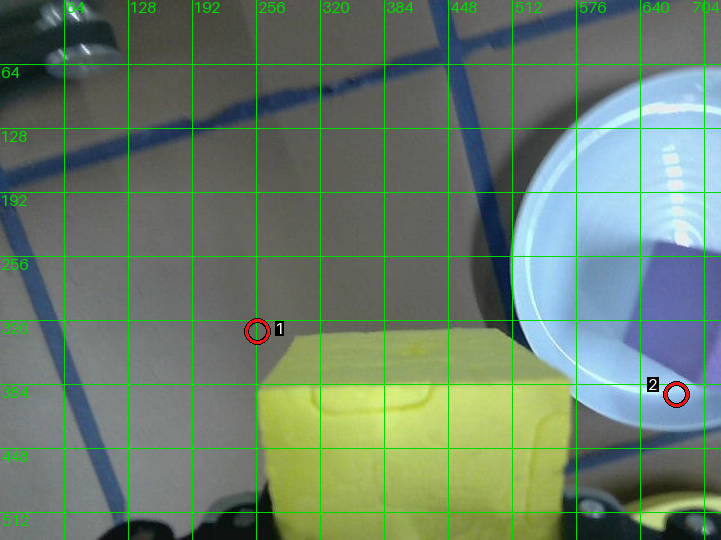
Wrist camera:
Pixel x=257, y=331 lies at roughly 28.8 cm from the camera.
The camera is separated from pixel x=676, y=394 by 29.1 cm.
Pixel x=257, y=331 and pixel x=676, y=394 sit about 23.7 cm from each other.
